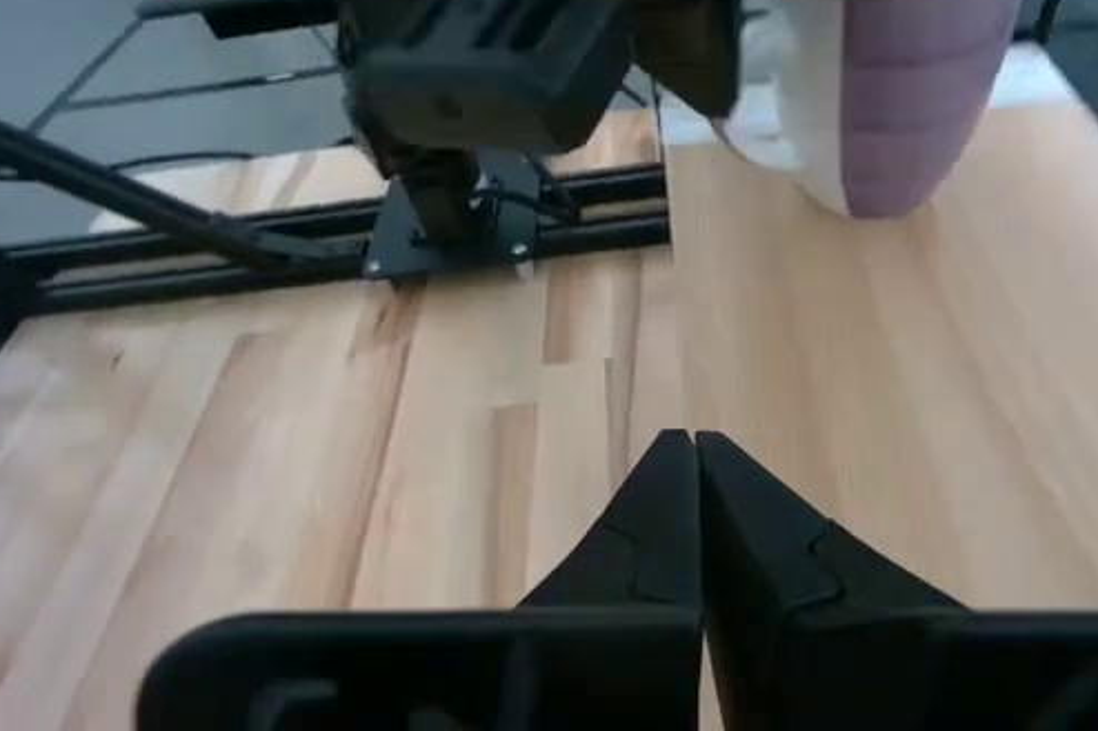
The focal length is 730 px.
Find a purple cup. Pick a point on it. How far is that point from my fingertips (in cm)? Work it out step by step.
Where the fingertips would meet: pixel (704, 458), depth: about 10.9 cm
Purple cup: pixel (901, 76), depth: about 24.3 cm
Forward = object depth - fingertip depth = 24.3 - 10.9 = 13.4 cm
Right of the fingertips: about 8.0 cm
Down from the fingertips: about -10.6 cm
Distance = sqrt(forward^2 + right^2 + down^2) = sqrt(13.4^2 + 8.0^2 + (-10.6)^2) = 18.9 cm
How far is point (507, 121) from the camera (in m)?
0.142
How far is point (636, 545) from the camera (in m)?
0.070
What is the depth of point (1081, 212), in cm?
30.0
